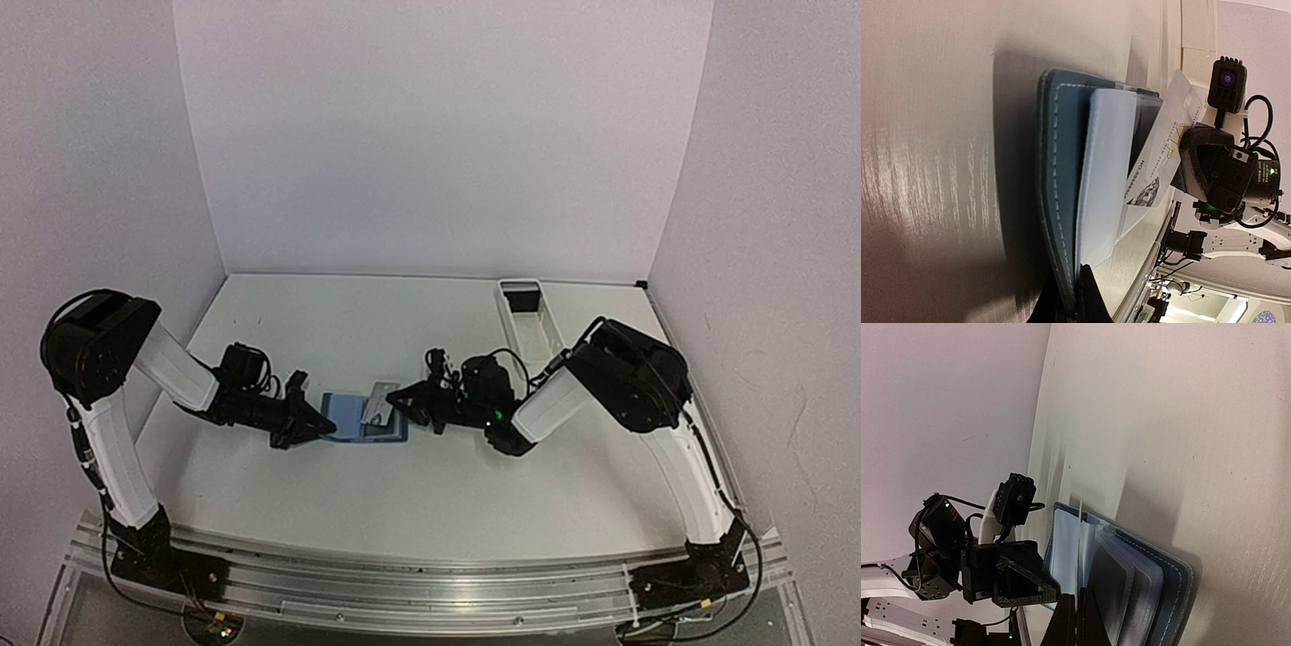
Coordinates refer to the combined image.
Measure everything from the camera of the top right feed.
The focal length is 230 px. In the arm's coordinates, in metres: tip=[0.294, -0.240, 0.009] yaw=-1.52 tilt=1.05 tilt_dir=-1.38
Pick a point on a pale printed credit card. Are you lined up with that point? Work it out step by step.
Pale printed credit card: at (1162, 151)
Spot straight below the gripper: (1056, 270)
Gap right in the image ~ 0.077 m
Gap up in the image ~ 0.041 m
Image right, in the arm's axes = (cos(yaw), sin(yaw)) = (cos(-1.52), sin(-1.52)) = (0.051, -0.999)
Image up, in the arm's axes = (-sin(yaw), cos(yaw)) = (0.999, 0.051)
Move = gap right * image right + gap up * image up = 0.077 * (0.051, -0.999) + 0.041 * (0.999, 0.051) = (0.045, -0.075) m
Target = tip + move = (0.294, -0.240) + (0.045, -0.075) = (0.339, -0.315) m
Length of the move = sqrt(0.045**2 + (-0.075)**2) = 0.087 m
Lined up (within 0.02 m)? 0.087 >= 0.02, so no
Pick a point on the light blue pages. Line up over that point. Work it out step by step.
Light blue pages: at (1106, 175)
Spot straight below the gripper: (1056, 270)
Gap right in the image ~ 0.014 m
Gap up in the image ~ 0.046 m
Image right, in the arm's axes = (cos(yaw), sin(yaw)) = (cos(-1.52), sin(-1.52)) = (0.051, -0.999)
Image up, in the arm's axes = (-sin(yaw), cos(yaw)) = (0.999, 0.051)
Move = gap right * image right + gap up * image up = 0.014 * (0.051, -0.999) + 0.046 * (0.999, 0.051) = (0.047, -0.012) m
Target = tip + move = (0.294, -0.240) + (0.047, -0.012) = (0.341, -0.252) m
Length of the move = sqrt(0.047**2 + (-0.012)**2) = 0.049 m
Lined up before moving (within 0.02 m)? 0.049 >= 0.02, so no
